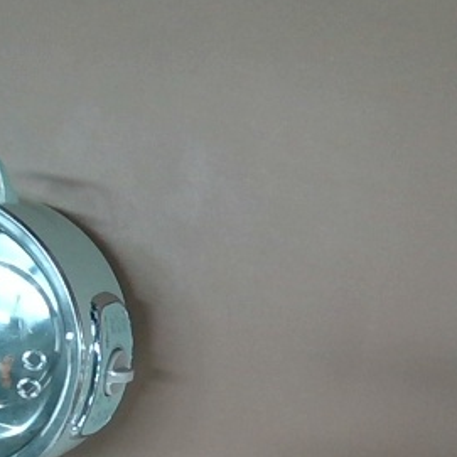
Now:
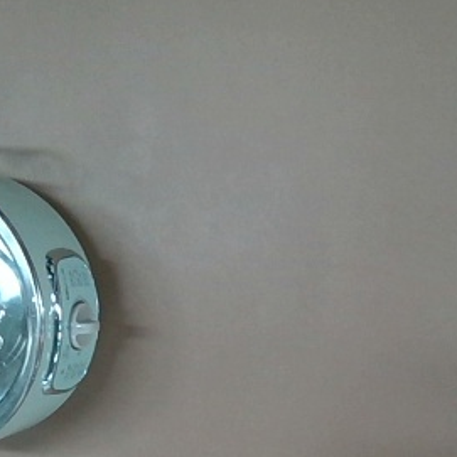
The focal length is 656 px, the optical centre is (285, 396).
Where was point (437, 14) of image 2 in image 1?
out of view
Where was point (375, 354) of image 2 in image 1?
[400, 425]
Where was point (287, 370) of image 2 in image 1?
[311, 431]
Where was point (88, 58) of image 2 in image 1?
[148, 97]
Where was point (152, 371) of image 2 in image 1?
[175, 417]
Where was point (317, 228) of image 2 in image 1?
[359, 295]
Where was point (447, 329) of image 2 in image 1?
out of view
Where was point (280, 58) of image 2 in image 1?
[342, 124]
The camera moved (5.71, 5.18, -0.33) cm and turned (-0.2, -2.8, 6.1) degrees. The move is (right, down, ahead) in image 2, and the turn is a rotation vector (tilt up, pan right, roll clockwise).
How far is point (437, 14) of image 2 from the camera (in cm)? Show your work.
Match in image 1: out of view, so can't triangulate
Estimated depth ≈ 56.3 cm
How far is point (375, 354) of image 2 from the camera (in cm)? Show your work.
Match in image 1: (400, 425)
Lens distortion: small
Without the rotation = (400, 425) rotated by (0.2, 2.8, -6.1) degrees = (436, 409)
Disparity in x = 436 − 375 = 61 px
Pixels from centre = 436 − 285 = 151 px
Depth = (focal length × move right − pixels from centre × move ahead) ÷ disparity = (656 × 5.71 − 151 × (-0.33)) ÷ 61 = (3745.76 − (-49.83)) ÷ 61 = 3795.59 ÷ 61 = 62.2 cm
